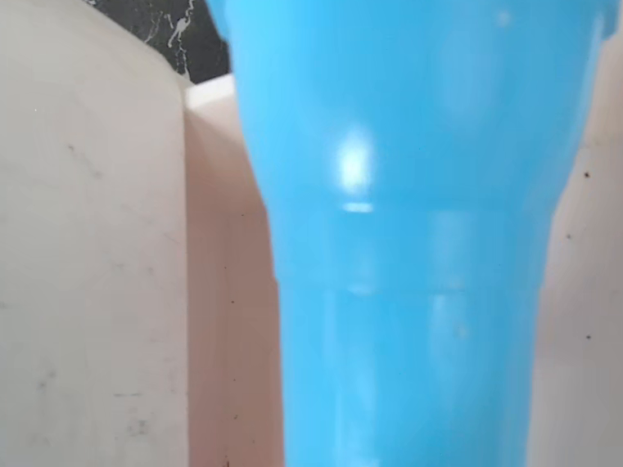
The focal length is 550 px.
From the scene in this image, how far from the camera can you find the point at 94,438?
0.11 m

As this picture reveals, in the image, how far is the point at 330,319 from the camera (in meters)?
0.07

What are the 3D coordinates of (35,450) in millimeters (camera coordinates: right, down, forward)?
(-49, 37, 105)

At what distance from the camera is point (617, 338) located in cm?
13.8

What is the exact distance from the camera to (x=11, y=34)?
123 mm

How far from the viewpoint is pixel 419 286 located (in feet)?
0.20

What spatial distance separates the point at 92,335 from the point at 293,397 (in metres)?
0.06

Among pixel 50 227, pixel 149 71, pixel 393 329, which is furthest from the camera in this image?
pixel 149 71

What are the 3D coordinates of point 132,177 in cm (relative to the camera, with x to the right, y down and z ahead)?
(-3.9, -1.0, 13.7)

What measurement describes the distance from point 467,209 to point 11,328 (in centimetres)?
8.6

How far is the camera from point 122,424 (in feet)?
0.39

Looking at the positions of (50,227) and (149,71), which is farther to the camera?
(149,71)

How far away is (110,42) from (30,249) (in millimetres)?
51

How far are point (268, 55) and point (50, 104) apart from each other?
0.07 m

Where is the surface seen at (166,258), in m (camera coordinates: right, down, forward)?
(-0.033, 0.007, 0.139)

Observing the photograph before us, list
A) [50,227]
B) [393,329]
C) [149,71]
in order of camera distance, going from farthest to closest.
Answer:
[149,71], [50,227], [393,329]

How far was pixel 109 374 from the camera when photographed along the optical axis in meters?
0.12

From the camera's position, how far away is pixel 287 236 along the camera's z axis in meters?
0.07

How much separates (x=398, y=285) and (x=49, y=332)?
0.08 meters

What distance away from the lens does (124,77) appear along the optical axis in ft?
0.47

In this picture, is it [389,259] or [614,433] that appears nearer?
[389,259]

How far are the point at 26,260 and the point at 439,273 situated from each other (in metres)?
0.08

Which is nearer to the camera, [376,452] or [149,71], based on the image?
[376,452]
